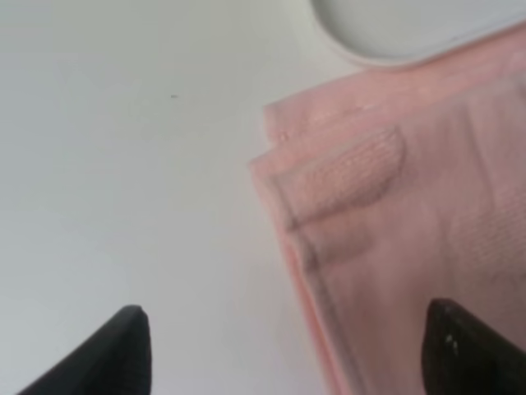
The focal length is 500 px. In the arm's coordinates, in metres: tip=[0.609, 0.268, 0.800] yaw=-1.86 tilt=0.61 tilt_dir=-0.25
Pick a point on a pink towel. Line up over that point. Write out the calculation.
Pink towel: pixel (387, 230)
Where the gripper would land: (281, 317)
Error right in the image ≈ 0.035 m
Error up in the image ≈ 0.028 m
Image right, in the arm's axes = (cos(yaw), sin(yaw)) = (cos(-1.86), sin(-1.86)) = (-0.285, -0.958)
Image up, in the arm's axes = (-sin(yaw), cos(yaw)) = (0.958, -0.285)
Move = error right × image right + error up × image up = 0.035 × (-0.285, -0.958) + 0.028 × (0.958, -0.285) = (0.017, -0.042) m
Goal = tip + move = (0.609, 0.268) + (0.017, -0.042) = (0.626, 0.226) m
Length of the move = √(0.017² + (-0.042)²) = 0.045 m
Lined up before the move (within 0.02 m)? 0.045 ≥ 0.02, so no
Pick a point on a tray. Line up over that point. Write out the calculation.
Tray: pixel (411, 28)
Where the gripper would land: (281, 317)
Error right in the image ≈ 0.047 m
Error up in the image ≈ 0.101 m
Image right, in the arm's axes = (cos(yaw), sin(yaw)) = (cos(-1.86), sin(-1.86)) = (-0.285, -0.958)
Image up, in the arm's axes = (-sin(yaw), cos(yaw)) = (0.958, -0.285)
Move = error right × image right + error up × image up = 0.047 × (-0.285, -0.958) + 0.101 × (0.958, -0.285) = (0.083, -0.074) m
Goal = tip + move = (0.609, 0.268) + (0.083, -0.074) = (0.692, 0.194) m
Length of the move = √(0.083² + (-0.074)²) = 0.111 m
Lined up before the move (within 0.02 m)? 0.111 ≥ 0.02, so no
